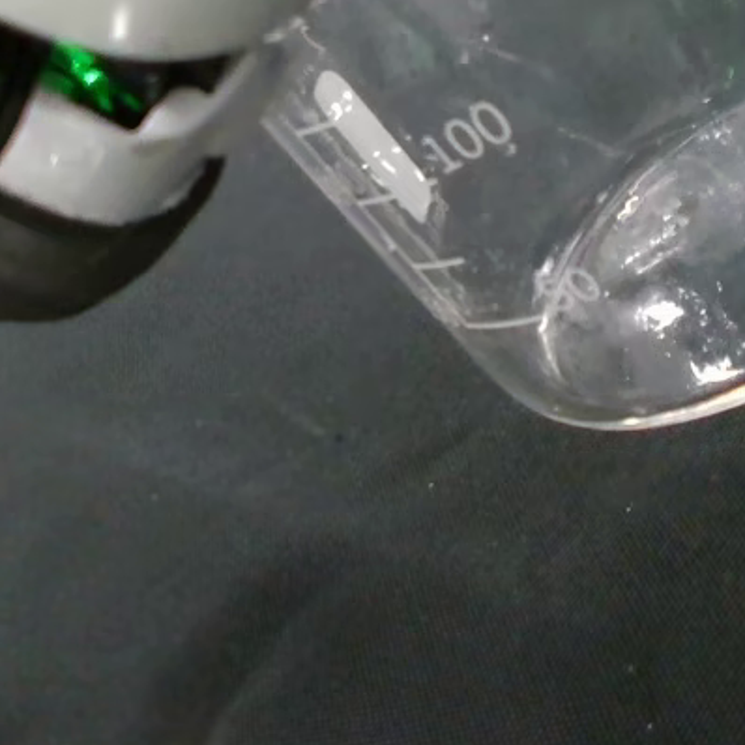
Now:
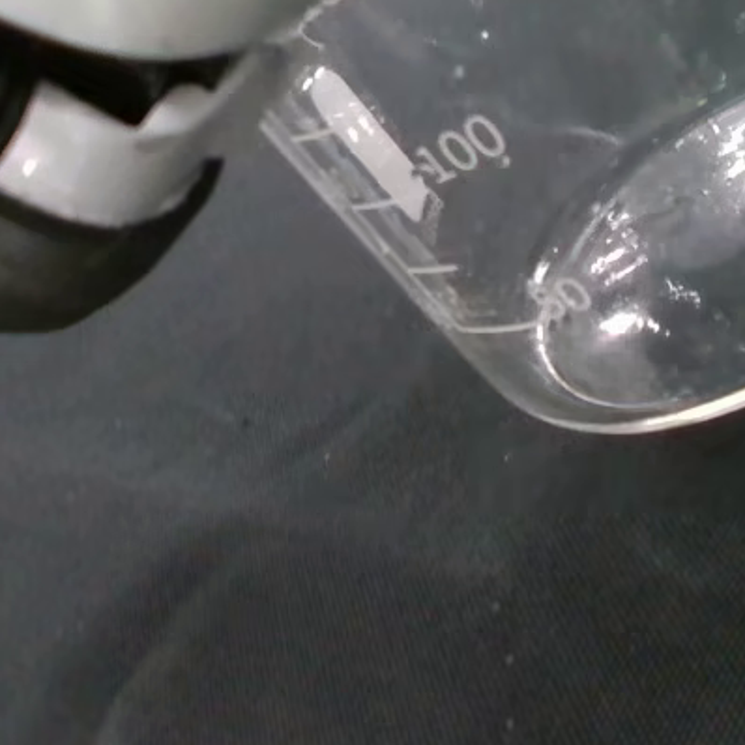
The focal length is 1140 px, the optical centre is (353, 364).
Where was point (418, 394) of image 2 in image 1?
[528, 428]
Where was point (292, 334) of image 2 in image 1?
[384, 348]
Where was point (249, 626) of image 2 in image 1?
[360, 657]
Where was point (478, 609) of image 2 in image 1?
[611, 667]
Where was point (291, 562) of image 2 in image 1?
[400, 594]
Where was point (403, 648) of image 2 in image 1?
[531, 700]
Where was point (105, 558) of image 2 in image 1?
[196, 568]
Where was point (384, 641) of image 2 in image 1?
[509, 690]
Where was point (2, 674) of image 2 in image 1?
[93, 680]
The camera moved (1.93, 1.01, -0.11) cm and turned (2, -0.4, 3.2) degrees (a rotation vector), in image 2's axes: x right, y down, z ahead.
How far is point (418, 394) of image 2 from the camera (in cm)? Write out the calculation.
Match in image 1: (528, 428)
Lens distortion: small
With the camera's turn undone = (528, 428) rotated by (-2, 0.4, -3.2) degrees = (541, 458)
Parallax in x = 541 − 418 = 123 px
Pixels from centre = 541 − 353 = 188 px
Depth = (focal length × move right − pixels from centre × move ahead) ÷ parallax = (1140 × 1.93 − 188 × (-0.11)) ÷ 123 = (2200.2 − (-20.68)) ÷ 123 = 2220.88 ÷ 123 = 18.1 cm
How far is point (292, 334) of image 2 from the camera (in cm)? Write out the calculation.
Match in image 1: (384, 348)
Lens distortion: small
With the camera's turn undone = (384, 348) rotated by (-2, 0.4, -3.2) degrees = (392, 386)
Parallax in x = 392 − 292 = 100 px
Pixels from centre = 392 − 353 = 39 px
Depth = (focal length × move right − pixels from centre × move ahead) ÷ parallax = (1140 × 1.93 − 39 × (-0.11)) ÷ 100 = (2200.2 − (-4.29)) ÷ 100 = 2204.49 ÷ 100 = 22.0 cm
